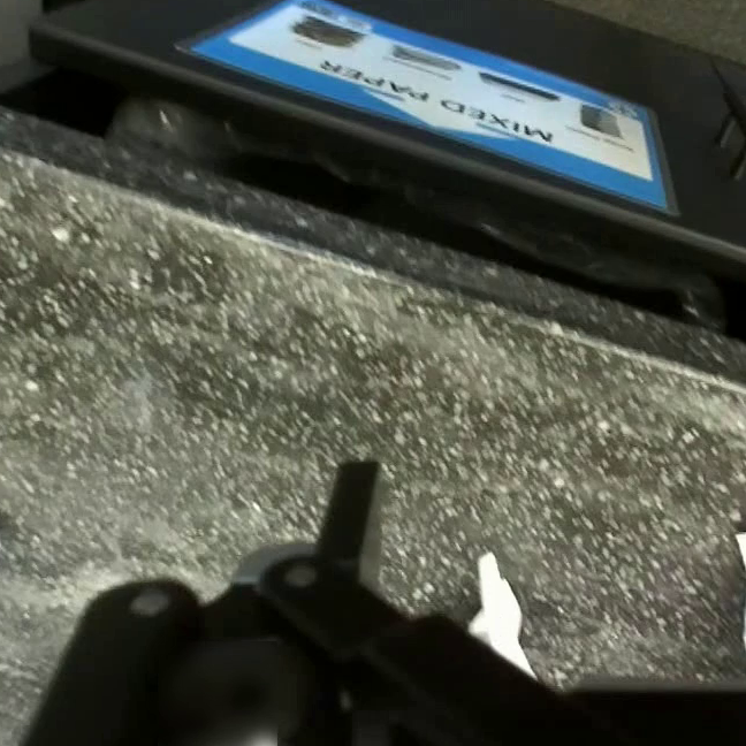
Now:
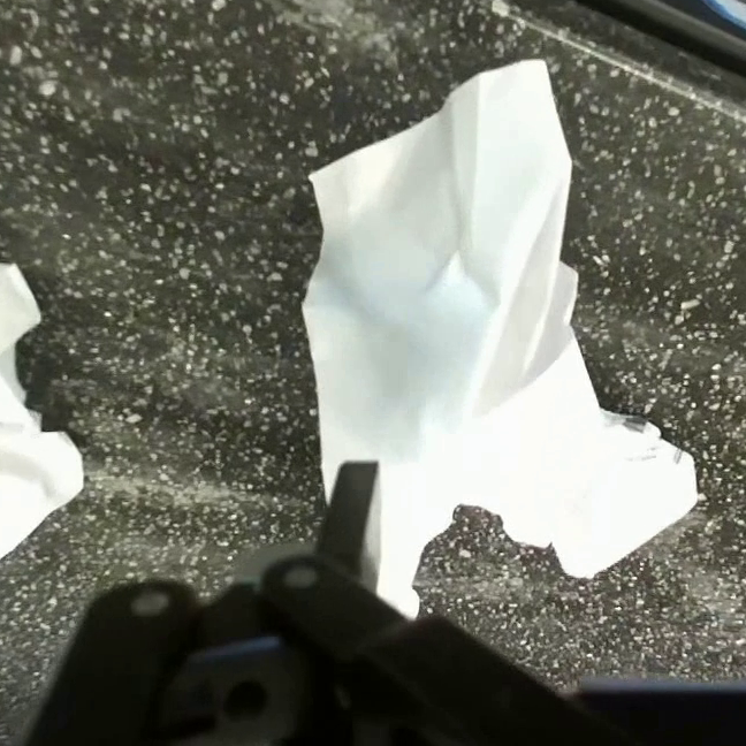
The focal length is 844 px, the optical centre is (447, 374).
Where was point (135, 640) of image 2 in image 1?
on the gripper
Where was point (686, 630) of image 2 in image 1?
out of view
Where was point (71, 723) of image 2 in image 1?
on the gripper
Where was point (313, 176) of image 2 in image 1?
[740, 549]
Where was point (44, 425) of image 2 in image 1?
hidden
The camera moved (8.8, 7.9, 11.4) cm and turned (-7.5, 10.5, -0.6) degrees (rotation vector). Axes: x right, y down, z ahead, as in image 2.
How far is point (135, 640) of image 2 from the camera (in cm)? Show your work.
Same point in image 1: it moves with the camera, so can't triangulate
Depth ≈ 9.6 cm
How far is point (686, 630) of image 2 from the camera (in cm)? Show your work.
Same point in image 1: out of view, so can't triangulate
Depth ≈ 37.2 cm
